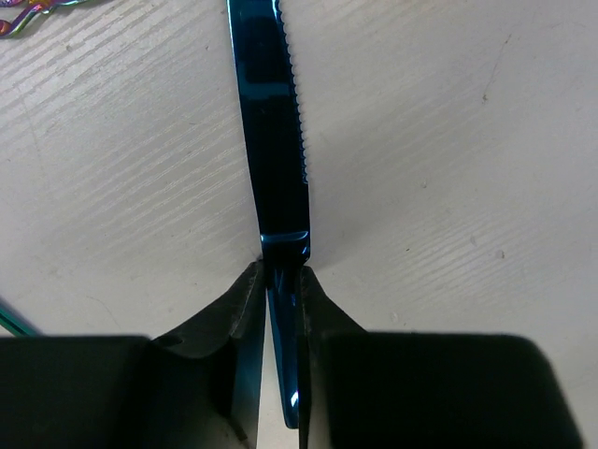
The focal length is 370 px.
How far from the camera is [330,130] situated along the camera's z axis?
0.412 ft

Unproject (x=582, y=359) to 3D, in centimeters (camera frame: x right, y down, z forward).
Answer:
(15.1, 6.8, 19.0)

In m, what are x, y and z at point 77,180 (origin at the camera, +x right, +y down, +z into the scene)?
(-0.076, -0.017, 0.126)

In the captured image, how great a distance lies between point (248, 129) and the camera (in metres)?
0.122

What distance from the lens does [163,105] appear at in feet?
0.386

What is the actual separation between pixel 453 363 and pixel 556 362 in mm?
208

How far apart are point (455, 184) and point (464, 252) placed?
0.032 m

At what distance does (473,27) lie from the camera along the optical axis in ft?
0.374

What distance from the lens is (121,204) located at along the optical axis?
0.432ft

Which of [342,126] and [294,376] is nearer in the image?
[342,126]

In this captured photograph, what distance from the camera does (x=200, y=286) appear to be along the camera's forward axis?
0.494ft

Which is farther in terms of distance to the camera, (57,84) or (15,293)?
(15,293)

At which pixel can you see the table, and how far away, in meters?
[448,140], 0.131 meters

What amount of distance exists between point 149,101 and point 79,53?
0.075 feet

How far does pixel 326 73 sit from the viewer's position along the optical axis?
0.384 feet

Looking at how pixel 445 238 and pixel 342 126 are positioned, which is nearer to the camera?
pixel 342 126

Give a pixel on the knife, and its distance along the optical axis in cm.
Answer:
(271,140), 12.3 cm

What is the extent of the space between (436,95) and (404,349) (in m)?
0.113

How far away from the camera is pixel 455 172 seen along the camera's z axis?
136 millimetres
